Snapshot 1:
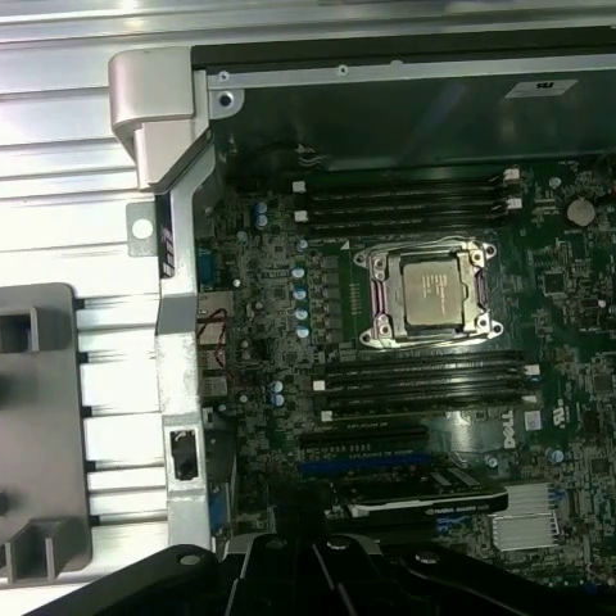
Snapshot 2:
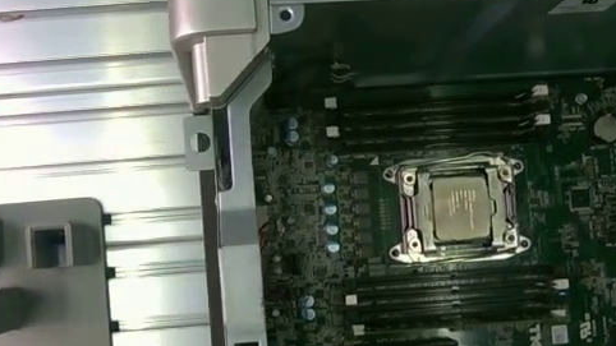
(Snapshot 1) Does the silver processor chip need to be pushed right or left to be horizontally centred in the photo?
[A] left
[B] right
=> [A] left
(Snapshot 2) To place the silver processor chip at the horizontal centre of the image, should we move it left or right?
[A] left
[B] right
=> [A] left
